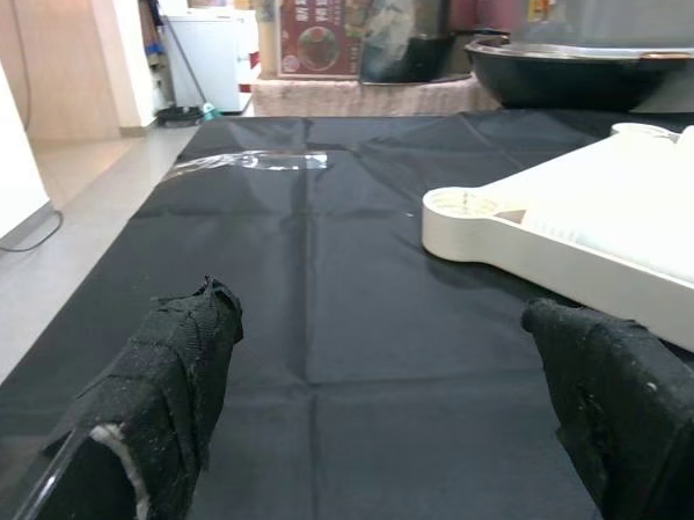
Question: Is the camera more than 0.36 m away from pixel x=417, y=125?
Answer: yes

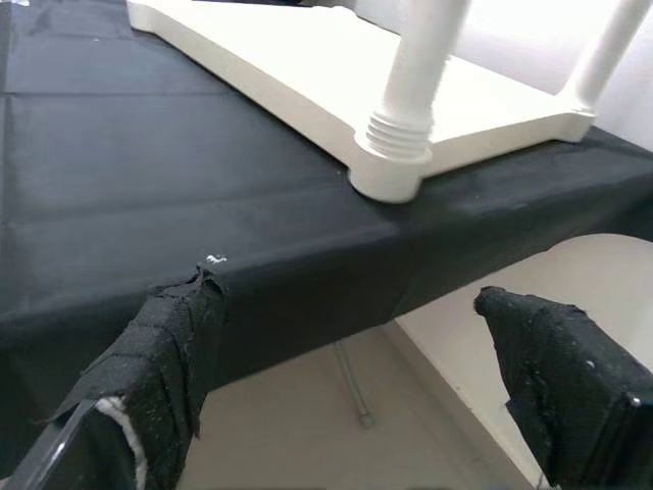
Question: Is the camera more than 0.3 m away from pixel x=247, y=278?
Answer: no

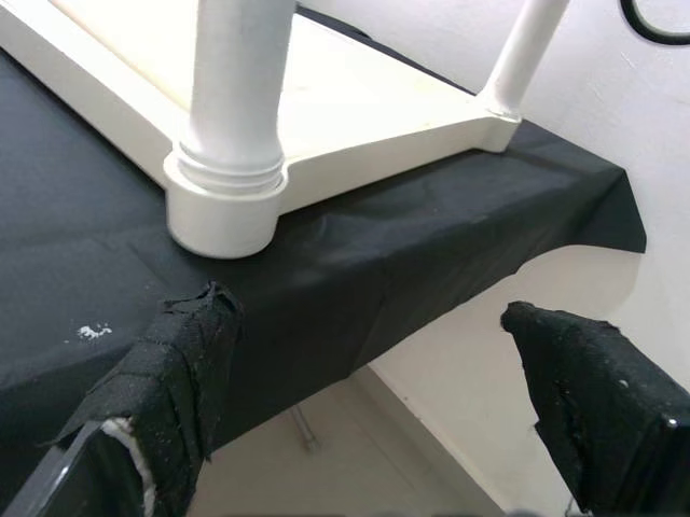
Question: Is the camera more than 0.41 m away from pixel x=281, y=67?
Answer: no

